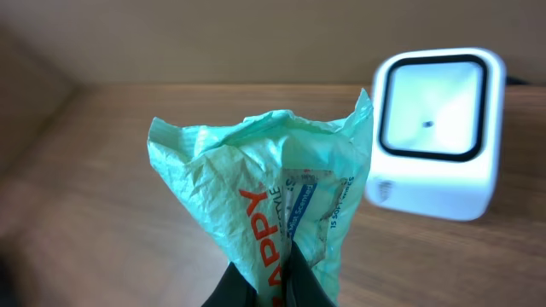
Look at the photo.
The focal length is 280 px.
The spot at (26,76) appears at a camera distance of 0.642 m.
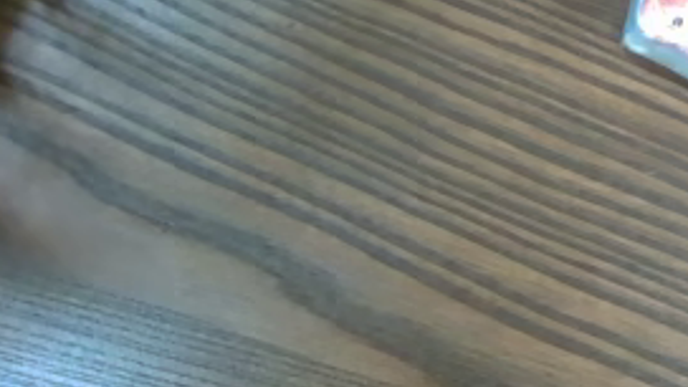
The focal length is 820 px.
The spot at (125,29) appears at a camera distance of 0.307 m.
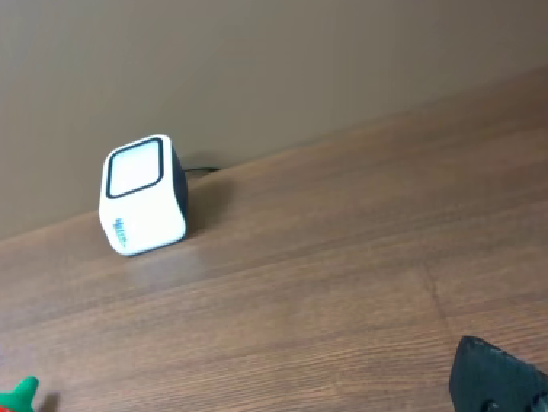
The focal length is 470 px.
The spot at (28,243) appears at a camera distance of 0.640 m.
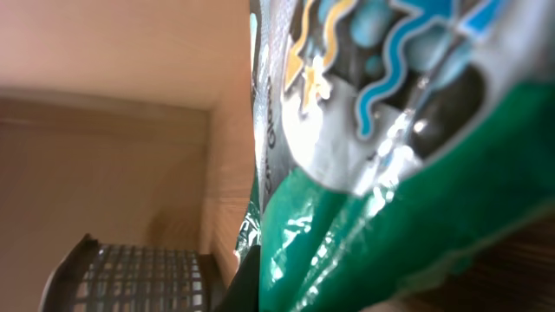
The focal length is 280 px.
The spot at (75,224) appears at a camera distance of 0.753 m.
